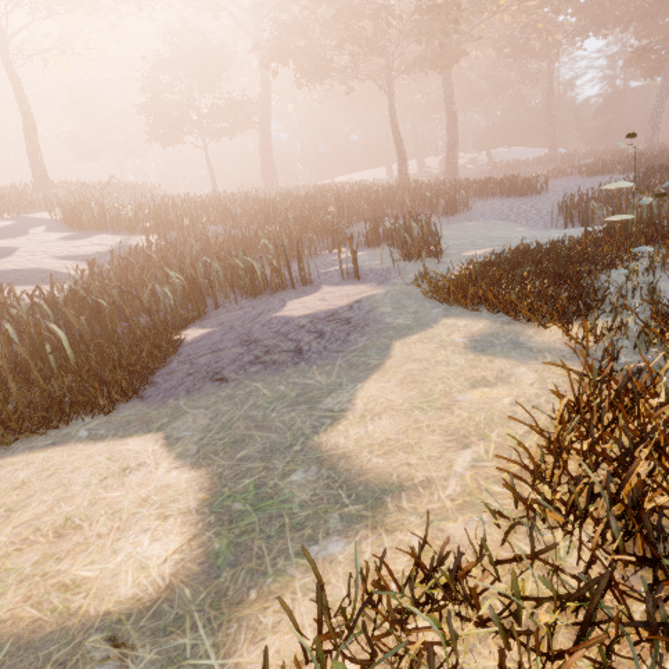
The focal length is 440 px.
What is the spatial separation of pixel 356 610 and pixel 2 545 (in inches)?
119

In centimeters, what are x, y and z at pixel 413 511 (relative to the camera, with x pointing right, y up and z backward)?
(57, -127, -317)

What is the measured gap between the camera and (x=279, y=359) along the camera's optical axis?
6694mm

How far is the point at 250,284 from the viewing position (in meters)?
11.7

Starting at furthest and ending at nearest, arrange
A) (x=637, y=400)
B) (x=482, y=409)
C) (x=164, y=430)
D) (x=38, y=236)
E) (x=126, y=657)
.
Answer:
(x=38, y=236), (x=164, y=430), (x=482, y=409), (x=637, y=400), (x=126, y=657)

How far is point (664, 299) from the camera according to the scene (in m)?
6.50

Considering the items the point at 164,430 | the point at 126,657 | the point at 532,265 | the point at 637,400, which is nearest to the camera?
the point at 126,657

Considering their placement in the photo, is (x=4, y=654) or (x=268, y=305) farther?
(x=268, y=305)

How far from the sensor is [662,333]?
5.42m

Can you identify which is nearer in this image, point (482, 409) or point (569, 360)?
point (482, 409)

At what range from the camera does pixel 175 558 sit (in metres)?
3.16

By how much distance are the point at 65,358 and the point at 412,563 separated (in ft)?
24.7

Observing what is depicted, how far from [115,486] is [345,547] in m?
2.42

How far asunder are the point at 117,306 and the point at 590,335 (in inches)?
410

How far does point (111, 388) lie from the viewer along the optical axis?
6.17 metres

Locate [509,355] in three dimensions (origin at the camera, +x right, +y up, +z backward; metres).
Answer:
(2.20, -0.26, -5.51)

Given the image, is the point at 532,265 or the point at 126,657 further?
the point at 532,265

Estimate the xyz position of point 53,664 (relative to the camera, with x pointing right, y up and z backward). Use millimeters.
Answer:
(-1581, -1858, -2552)

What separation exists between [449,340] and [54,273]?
566 inches

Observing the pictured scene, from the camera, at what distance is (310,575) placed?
281 cm

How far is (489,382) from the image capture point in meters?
4.87

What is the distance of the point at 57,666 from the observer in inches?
99.6

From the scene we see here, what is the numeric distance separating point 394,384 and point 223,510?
243cm
